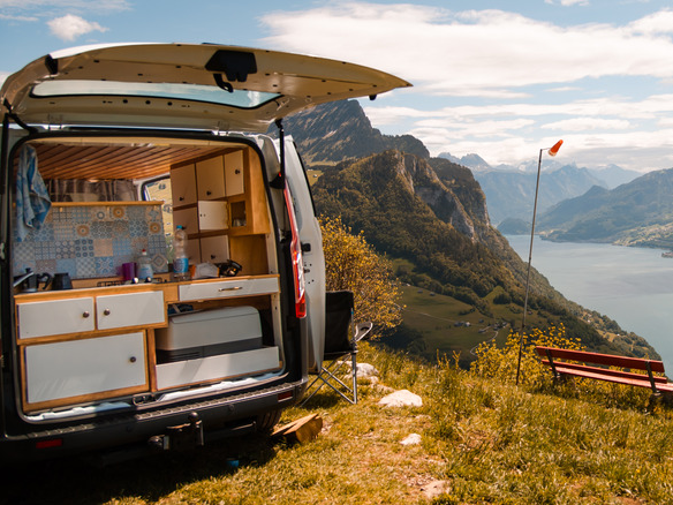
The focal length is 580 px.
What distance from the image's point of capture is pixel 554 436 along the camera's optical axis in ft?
15.1

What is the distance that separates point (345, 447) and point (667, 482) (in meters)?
2.32

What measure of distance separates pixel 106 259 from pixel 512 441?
3.72 m

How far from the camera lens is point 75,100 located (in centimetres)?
396

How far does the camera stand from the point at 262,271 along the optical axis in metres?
5.31

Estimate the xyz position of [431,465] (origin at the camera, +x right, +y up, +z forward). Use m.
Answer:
(0.68, -1.53, 4.14)

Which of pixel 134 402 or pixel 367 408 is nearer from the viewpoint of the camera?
pixel 134 402

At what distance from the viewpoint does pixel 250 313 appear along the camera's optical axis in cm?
465

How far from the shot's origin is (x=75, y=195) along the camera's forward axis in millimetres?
5707

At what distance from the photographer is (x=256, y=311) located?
4.68m

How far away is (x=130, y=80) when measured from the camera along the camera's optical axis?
3.73 metres

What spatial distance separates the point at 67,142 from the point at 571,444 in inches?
171

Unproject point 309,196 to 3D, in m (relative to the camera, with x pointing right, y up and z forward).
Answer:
(-0.24, 0.49, 5.15)

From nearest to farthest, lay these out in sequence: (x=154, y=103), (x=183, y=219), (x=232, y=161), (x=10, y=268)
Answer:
(x=10, y=268)
(x=154, y=103)
(x=232, y=161)
(x=183, y=219)

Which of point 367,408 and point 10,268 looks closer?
point 10,268

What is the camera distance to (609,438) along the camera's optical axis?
465cm

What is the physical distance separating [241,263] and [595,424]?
3.52 metres

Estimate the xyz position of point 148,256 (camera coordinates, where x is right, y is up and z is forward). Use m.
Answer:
(-1.71, -0.04, 5.40)

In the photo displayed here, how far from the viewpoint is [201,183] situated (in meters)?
6.01

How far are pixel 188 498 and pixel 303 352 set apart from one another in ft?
4.21

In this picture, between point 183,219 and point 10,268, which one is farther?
point 183,219

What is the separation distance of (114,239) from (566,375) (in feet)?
21.2

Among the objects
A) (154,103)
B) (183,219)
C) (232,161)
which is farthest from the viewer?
(183,219)
